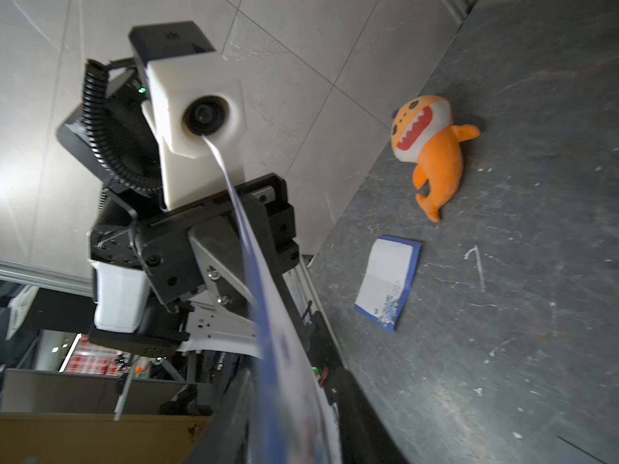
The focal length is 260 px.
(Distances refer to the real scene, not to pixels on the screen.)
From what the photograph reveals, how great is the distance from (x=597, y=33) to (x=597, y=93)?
3.57 inches

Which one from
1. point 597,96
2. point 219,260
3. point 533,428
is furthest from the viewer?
point 597,96

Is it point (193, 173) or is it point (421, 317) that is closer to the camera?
point (193, 173)

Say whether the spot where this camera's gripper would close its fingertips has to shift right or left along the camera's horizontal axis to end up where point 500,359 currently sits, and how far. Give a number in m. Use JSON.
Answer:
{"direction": "right", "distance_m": 0.257}

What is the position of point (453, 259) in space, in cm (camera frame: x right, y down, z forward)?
(24.0, 4.3, 44.6)

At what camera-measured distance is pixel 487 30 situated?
52.7 centimetres

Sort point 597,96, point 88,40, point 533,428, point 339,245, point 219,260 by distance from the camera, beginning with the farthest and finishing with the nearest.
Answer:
point 339,245 > point 88,40 > point 597,96 > point 533,428 > point 219,260

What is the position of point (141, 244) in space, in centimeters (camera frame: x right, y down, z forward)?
(-9.4, 0.6, 14.0)

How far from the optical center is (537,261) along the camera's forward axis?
0.356 meters

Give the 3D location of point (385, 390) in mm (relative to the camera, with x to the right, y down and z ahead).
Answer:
(136, 268, 476)

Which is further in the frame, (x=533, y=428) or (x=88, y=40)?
(x=88, y=40)

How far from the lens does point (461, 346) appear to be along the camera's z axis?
39.8 cm

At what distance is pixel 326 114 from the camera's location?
66.0 cm

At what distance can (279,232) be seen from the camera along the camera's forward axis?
0.189m

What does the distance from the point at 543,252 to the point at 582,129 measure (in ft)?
0.525

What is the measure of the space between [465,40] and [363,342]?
2.069 ft

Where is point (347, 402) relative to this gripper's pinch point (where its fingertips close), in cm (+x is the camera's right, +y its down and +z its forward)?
(1.5, -0.5, -1.9)

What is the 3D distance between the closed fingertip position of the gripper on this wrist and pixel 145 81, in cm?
12.5

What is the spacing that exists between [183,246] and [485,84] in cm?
58.6

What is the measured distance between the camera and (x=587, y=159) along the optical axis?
347 millimetres

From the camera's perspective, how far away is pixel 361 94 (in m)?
0.661

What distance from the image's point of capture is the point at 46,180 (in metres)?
0.530

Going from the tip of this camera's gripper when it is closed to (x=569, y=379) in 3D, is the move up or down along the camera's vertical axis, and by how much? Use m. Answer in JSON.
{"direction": "down", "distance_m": 0.102}

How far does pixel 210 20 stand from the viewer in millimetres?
496

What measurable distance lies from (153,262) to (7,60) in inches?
23.84

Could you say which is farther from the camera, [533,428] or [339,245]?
[339,245]

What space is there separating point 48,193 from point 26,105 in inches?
6.67
